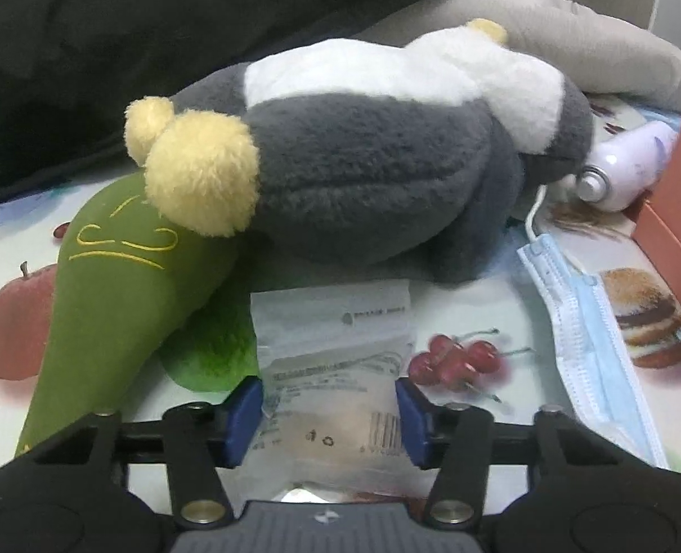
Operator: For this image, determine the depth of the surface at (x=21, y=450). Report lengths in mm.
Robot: Its depth is about 112 millimeters.
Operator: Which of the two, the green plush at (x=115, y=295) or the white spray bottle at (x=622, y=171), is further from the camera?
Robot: the white spray bottle
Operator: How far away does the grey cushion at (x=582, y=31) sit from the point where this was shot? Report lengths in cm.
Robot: About 41.6 centimeters.
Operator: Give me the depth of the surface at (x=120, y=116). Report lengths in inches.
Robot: 11.1 inches.
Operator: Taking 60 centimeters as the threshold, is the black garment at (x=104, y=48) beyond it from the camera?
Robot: No
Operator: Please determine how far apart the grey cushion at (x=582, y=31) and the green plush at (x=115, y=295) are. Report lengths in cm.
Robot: 58.9 centimeters
